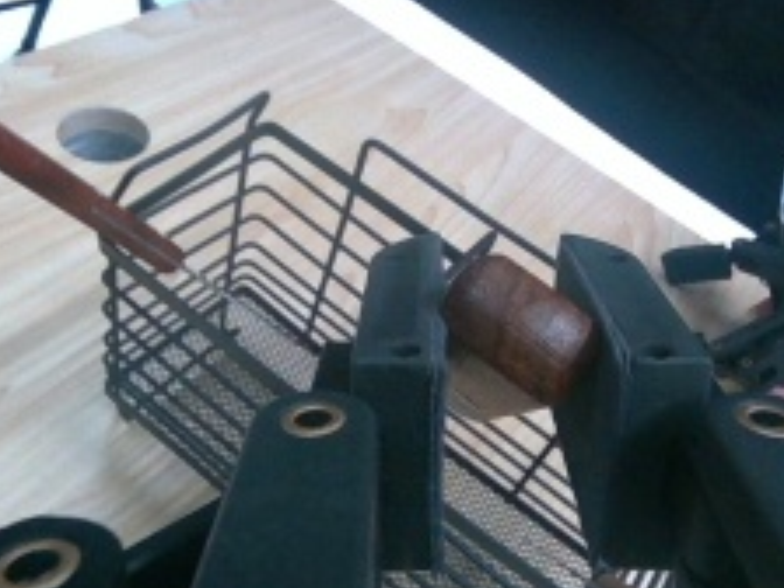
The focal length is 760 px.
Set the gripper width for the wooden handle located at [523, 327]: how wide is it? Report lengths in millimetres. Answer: 12 mm
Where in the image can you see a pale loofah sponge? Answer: Not found
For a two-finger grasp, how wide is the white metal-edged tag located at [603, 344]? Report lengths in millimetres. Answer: Not in this picture
